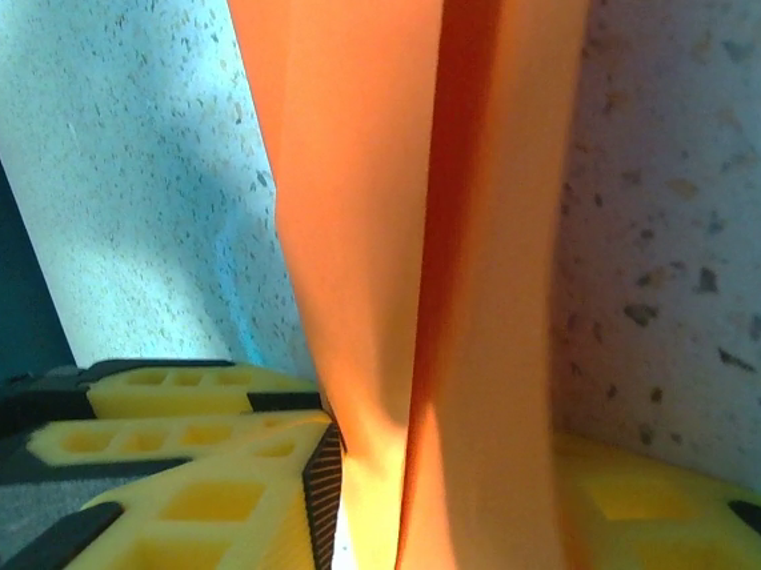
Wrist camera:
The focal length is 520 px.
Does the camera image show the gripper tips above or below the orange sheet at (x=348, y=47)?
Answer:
Below.
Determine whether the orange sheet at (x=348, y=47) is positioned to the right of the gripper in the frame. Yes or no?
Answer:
No.
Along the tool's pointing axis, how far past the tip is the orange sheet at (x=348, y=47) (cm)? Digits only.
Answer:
2.8
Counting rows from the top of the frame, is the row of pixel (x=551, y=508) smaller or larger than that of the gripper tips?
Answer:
Larger.
